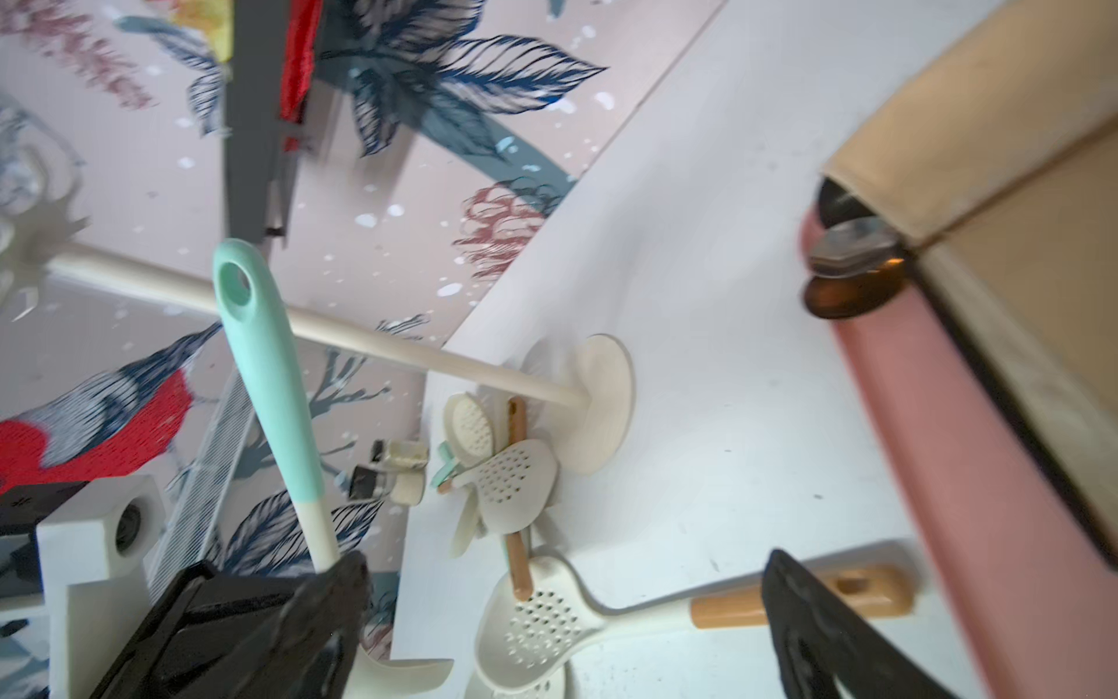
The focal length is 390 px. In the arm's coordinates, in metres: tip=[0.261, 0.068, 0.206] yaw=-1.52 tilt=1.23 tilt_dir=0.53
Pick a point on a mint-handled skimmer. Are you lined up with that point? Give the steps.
Mint-handled skimmer: pixel (250, 304)
Spot straight below the gripper: (860, 582)
Error right in the image ≈ -0.073 m
Error up in the image ≈ 0.078 m
Image right, in the arm's axes = (cos(yaw), sin(yaw)) = (cos(-1.52), sin(-1.52)) = (0.051, -0.999)
Image up, in the arm's axes = (-sin(yaw), cos(yaw)) = (0.999, 0.051)
Move = error right * image right + error up * image up = -0.073 * (0.051, -0.999) + 0.078 * (0.999, 0.051) = (0.074, 0.077) m
Target = tip + move = (0.261, 0.068) + (0.074, 0.077) = (0.335, 0.145) m
Distance to move = sqrt(0.074^2 + 0.077^2) = 0.107 m
Lined up (within 0.02 m)? 0.107 >= 0.02, so no
